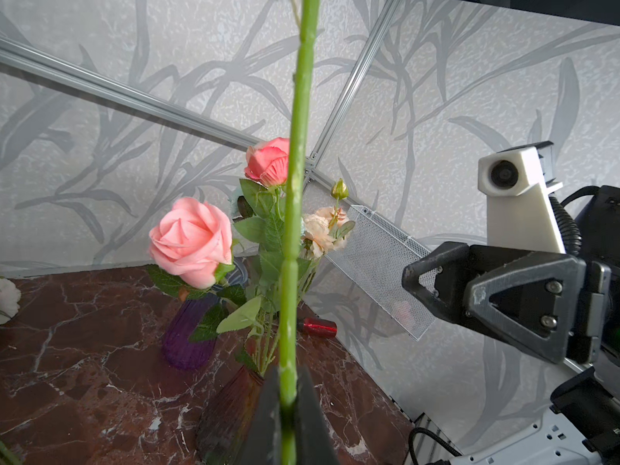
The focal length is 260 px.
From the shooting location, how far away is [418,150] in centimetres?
80.4

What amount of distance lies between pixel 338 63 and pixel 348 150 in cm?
25.2

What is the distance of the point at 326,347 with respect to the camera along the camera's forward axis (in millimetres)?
796

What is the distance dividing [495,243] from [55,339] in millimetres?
661

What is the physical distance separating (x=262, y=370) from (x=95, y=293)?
441 millimetres

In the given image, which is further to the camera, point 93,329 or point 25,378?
point 93,329

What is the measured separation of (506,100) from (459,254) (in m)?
0.667

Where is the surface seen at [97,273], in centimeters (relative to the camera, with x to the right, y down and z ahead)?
(-50.1, 9.1, 57.4)

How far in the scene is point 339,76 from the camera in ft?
2.812

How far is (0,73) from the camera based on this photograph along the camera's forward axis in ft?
1.166

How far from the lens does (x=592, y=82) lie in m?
0.609

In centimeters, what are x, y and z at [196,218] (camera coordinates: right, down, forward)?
(-7.9, -0.9, 17.5)

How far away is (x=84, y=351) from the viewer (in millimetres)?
438

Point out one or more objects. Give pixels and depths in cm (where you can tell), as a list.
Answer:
- dark vase (229,411): 38.3 cm
- purple vase (183,337)

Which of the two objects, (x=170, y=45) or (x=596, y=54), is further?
(x=596, y=54)

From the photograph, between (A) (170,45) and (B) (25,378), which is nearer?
(B) (25,378)

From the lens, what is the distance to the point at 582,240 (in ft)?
0.782

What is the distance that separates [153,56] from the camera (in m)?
0.481
